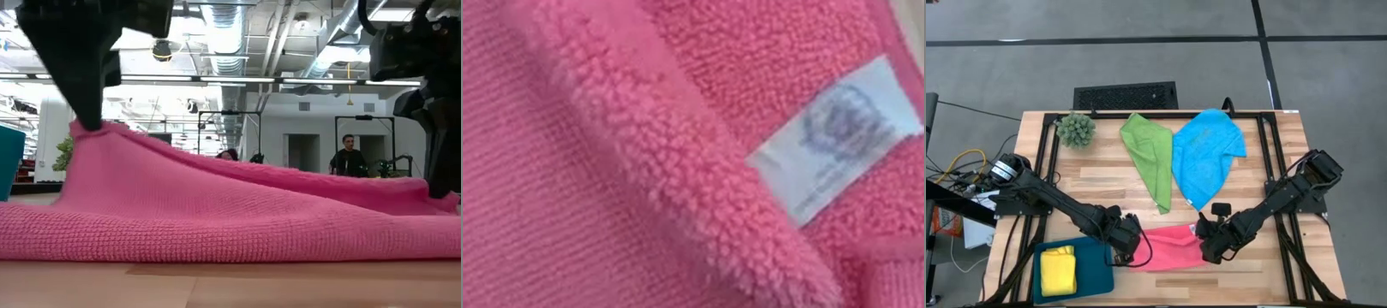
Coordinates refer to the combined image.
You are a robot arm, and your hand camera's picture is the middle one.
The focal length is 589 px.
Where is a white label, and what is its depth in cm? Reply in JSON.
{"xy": [841, 132], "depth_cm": 12.8}
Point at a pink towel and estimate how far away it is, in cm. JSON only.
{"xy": [788, 290], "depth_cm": 11.2}
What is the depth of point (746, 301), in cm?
12.4
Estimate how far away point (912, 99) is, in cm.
13.1
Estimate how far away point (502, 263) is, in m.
0.126
